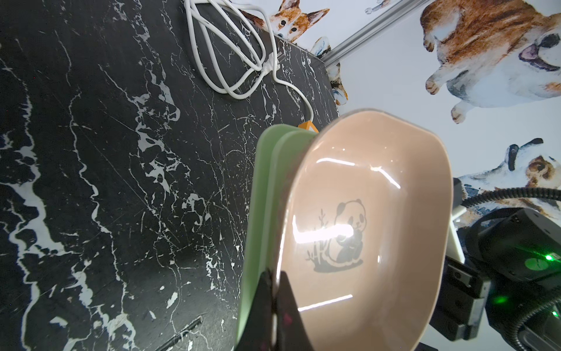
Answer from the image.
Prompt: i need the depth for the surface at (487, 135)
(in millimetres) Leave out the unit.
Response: 506

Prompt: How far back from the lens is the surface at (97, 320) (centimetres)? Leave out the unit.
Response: 17.2

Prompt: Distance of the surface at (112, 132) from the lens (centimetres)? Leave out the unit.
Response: 20.8

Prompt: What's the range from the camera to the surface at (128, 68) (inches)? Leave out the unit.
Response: 9.2

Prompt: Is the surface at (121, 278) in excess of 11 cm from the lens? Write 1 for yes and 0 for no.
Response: 1

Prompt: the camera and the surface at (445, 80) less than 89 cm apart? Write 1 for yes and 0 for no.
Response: 1

